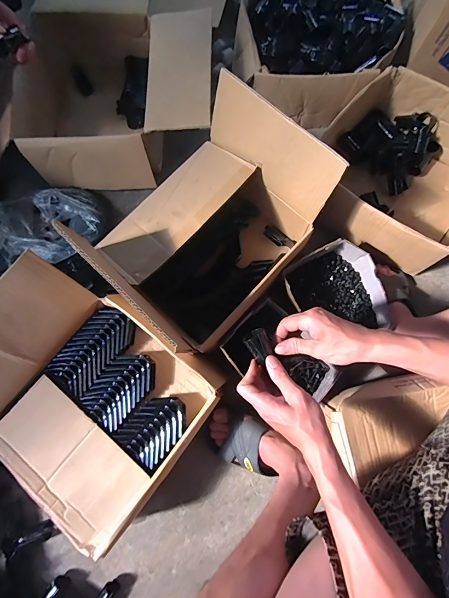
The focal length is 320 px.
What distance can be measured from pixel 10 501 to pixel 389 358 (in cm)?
75.8

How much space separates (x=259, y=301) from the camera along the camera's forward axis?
60.0 cm

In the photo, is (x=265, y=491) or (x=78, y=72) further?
(x=78, y=72)

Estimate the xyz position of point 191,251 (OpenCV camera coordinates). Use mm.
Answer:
(-69, -101, 670)

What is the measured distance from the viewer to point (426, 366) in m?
0.371

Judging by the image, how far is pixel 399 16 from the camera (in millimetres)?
683

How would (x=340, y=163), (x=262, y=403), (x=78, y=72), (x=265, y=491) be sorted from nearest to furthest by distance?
(x=262, y=403) → (x=340, y=163) → (x=265, y=491) → (x=78, y=72)

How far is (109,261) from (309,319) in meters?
0.364

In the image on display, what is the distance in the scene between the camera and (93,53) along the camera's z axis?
2.494 ft

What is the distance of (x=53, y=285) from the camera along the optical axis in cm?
53.7

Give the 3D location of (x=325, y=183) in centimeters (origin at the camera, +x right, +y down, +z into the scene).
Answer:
(16.1, -18.4, 49.3)

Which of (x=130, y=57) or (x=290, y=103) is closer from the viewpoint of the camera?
(x=290, y=103)

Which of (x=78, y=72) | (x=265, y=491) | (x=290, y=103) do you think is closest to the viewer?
(x=265, y=491)

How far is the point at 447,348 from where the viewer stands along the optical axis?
0.362m

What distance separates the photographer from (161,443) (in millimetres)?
550

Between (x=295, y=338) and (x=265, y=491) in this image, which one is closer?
(x=295, y=338)

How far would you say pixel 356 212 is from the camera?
59.8cm

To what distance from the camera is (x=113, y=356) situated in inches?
23.00

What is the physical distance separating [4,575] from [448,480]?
77.7 cm

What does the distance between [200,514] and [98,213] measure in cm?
66.5

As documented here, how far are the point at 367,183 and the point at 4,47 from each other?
78.3 centimetres

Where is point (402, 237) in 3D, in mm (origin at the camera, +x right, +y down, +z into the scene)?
(332, -115, 573)

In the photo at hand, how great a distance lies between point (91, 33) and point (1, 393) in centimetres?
79.1
